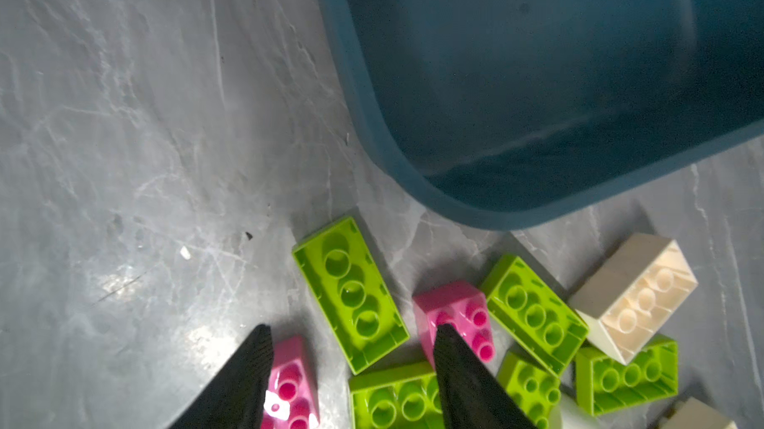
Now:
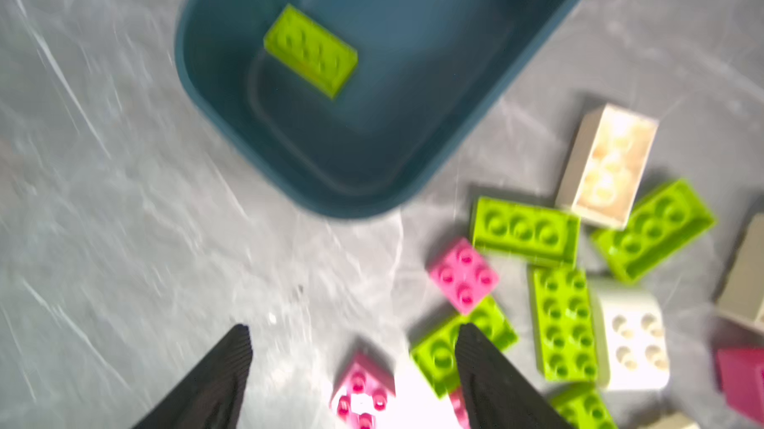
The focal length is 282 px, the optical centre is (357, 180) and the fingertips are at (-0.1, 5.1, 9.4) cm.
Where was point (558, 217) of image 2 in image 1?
[564, 316]
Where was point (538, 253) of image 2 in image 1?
[536, 344]
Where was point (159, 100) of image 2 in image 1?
out of view
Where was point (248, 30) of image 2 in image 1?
out of view
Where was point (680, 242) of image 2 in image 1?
[643, 396]
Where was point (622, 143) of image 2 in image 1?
[663, 284]
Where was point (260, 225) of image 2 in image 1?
[235, 116]
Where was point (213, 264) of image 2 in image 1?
[129, 123]
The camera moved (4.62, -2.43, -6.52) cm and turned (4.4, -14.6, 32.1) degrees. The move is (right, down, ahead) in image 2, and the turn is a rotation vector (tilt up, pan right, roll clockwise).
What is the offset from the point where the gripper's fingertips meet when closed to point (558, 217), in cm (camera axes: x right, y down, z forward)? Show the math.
In image 1: (564, 316)
Lens distortion: small
With the camera's turn undone = (564, 316) rotated by (-4.4, 14.6, -32.1) degrees = (780, 187)
Shift in x = 780 - 558 = 222 px
Pixels from centre = 780 - 357 = 423 px
Depth = (focal length * move right - pixels from centre * move ahead) / shift = (282 * 4.62 - 423 * (-6.52)) / 222 = (1302.84 - (-2757.96)) / 222 = 4060.8 / 222 = 18.3 cm
Right of the camera = (x - centre x) * depth / focal length = (558 - 357) * 18.3 / 282 = 13.0 cm
Down from the camera = (y - centre y) * depth / focal length = (217 - 180) * 18.3 / 282 = 2.4 cm
From the fingertips = (right, down, depth) - fingertips = (13.0, 2.4, 18.3) - (-0.1, 5.1, 9.4) = (13.1, -2.7, 8.9) cm
Between the fingers? no
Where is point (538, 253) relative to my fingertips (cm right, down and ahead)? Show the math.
In image 1: (536, 344)
Lens distortion: small
With the camera's turn undone = (536, 344) rotated by (-4.4, 14.6, -32.1) degrees = (765, 239)
Shift in x = 765 - 538 = 227 px
Pixels from centre = 765 - 357 = 408 px
Depth = (focal length * move right - pixels from centre * move ahead) / shift = (282 * 4.62 - 408 * (-6.52)) / 227 = (1302.84 - (-2660.16)) / 227 = 3963 / 227 = 17.5 cm
Right of the camera: about 11.3 cm
Down from the camera: about 4.2 cm
From the fingertips = (right, down, depth) - fingertips = (11.3, 4.2, 17.5) - (-0.1, 5.1, 9.4) = (11.4, -0.9, 8.1) cm
Between the fingers? no
